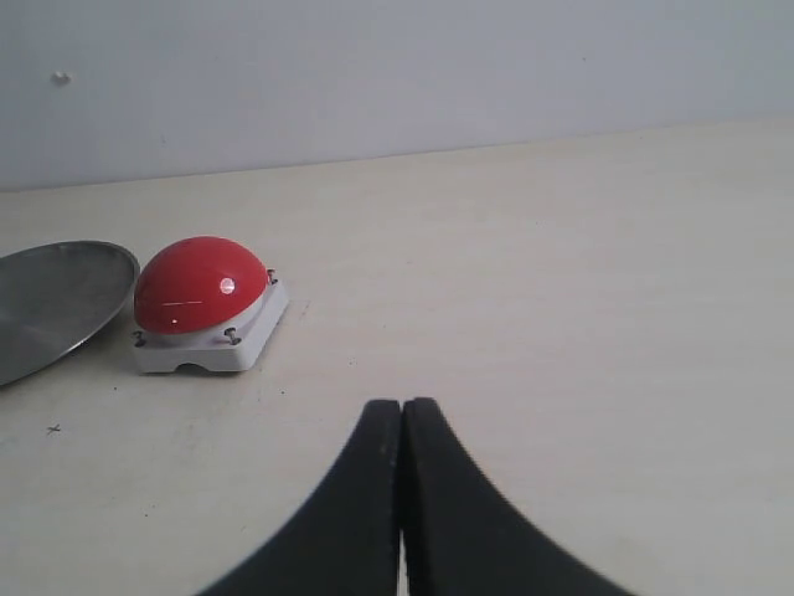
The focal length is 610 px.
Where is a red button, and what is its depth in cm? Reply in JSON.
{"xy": [197, 284], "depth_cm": 40.4}
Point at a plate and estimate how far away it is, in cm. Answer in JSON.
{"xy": [56, 306], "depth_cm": 51.7}
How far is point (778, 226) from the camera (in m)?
0.481
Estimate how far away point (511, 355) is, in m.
0.400
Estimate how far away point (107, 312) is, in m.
0.490
